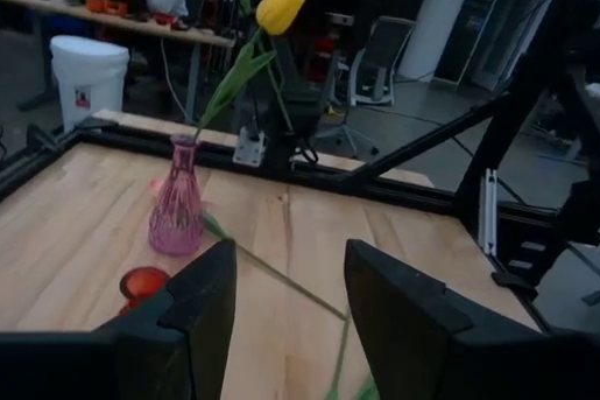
Question: If this photo were flipped left-to-right, on which side would the pink vase at (177, 225) appear, right or left?
Answer: Right

Question: If I'm facing the camera, should I look to my right or left of the pink vase at (177, 225) to find the yellow tulip at (277, 9)?
Answer: Left

